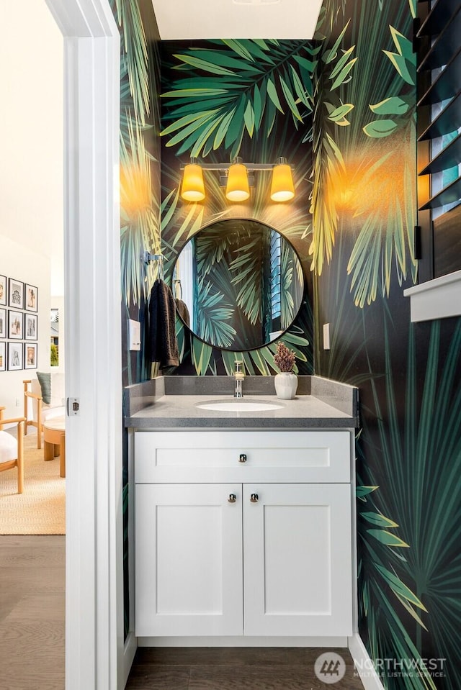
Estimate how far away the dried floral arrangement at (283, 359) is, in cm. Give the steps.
Endpoints: (282, 342), (282, 372)
Physical span ≈ 15.1 cm
Span in the image = 372 - 342 = 30 px
Focal length ≈ 400 px
Distance = focal length · physical span / span in the image = 400 · 15.1 / 30 = 201.3 cm
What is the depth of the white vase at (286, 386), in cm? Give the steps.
Endpoints: (286, 372), (286, 400)
Physical span ≈ 13.3 cm
Span in the image = 400 - 372 = 28 px
Distance = focal length · physical span / span in the image = 400 · 13.3 / 28 = 190.0 cm
